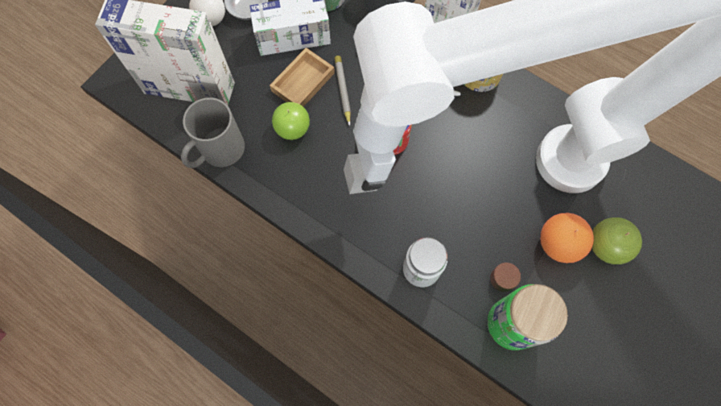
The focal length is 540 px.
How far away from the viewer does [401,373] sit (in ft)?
5.369

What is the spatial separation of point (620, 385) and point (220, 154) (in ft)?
2.482

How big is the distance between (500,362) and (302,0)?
730 millimetres

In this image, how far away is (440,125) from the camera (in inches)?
39.99

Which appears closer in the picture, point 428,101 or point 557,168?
point 428,101

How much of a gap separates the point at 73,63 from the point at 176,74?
1.306 metres

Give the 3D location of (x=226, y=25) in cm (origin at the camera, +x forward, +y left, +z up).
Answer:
(108.9, 26.8, 35.5)

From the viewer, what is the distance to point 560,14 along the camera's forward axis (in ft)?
1.809

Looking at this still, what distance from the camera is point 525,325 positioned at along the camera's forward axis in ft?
2.467

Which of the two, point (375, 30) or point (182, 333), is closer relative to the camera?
point (375, 30)

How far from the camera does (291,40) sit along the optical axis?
3.409 ft

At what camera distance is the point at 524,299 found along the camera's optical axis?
2.505 feet

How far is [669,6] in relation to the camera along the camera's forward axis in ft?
1.767

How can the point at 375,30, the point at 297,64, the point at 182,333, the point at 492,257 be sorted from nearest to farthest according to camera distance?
the point at 375,30 → the point at 182,333 → the point at 492,257 → the point at 297,64

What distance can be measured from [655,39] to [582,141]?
1.502 metres

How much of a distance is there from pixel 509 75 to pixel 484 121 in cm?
11.5

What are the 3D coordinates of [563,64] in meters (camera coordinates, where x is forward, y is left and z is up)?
(1.989, -0.742, 0.504)

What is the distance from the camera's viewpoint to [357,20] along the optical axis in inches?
42.99

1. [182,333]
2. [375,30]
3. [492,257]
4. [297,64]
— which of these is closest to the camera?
[375,30]

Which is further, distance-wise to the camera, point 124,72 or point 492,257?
point 124,72

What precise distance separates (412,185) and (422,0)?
1339 mm

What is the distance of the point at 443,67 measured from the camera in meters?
0.580

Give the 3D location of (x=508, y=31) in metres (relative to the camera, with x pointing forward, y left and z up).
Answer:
(0.561, -0.152, 0.176)
